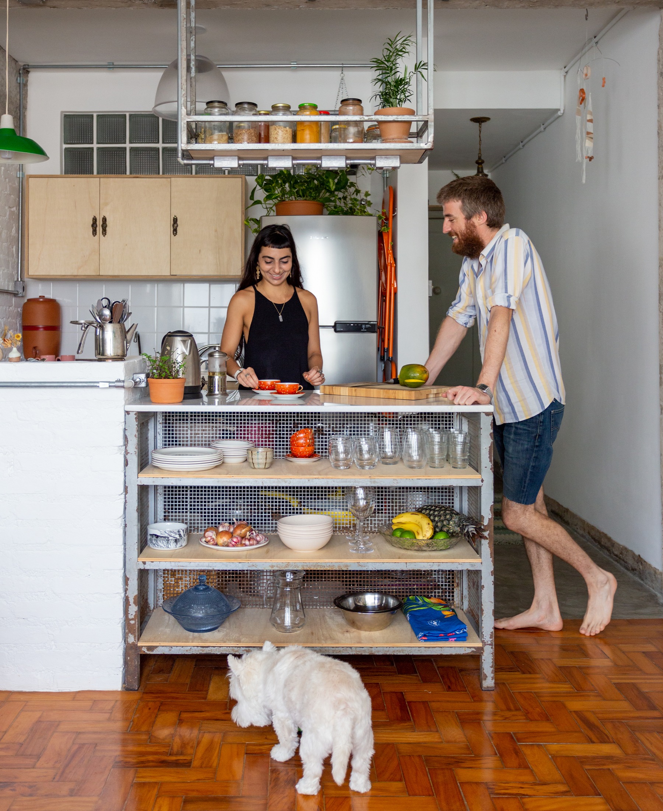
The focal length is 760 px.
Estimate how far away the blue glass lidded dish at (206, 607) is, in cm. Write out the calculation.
Edge pixels: (182, 626), (219, 590)
Actual size: about 18.5 cm
Size in the image = sqrt((219 - 182)^2 + (626 - 590)^2) = 52 px
Depth = focal length * actual size / size in the image = 760 * 18.5 / 52 = 270.4 cm
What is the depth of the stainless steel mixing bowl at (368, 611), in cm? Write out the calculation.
Edge pixels: (333, 600), (402, 604)
Actual size: about 25.4 cm
Size in the image = sqrt((402 - 333)^2 + (604 - 600)^2) = 69 px
Depth = focal length * actual size / size in the image = 760 * 25.4 / 69 = 279.8 cm
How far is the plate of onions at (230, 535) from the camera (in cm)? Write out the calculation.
Edge pixels: (201, 543), (267, 537)
Actual size: about 24.1 cm
Size in the image = sqrt((267 - 201)^2 + (543 - 537)^2) = 66 px
Depth = focal length * actual size / size in the image = 760 * 24.1 / 66 = 277.5 cm
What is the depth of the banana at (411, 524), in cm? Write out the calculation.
Edge pixels: (393, 518), (432, 534)
Actual size: about 15.5 cm
Size in the image = sqrt((432 - 393)^2 + (534 - 518)^2) = 42 px
Depth = focal length * actual size / size in the image = 760 * 15.5 / 42 = 280.5 cm
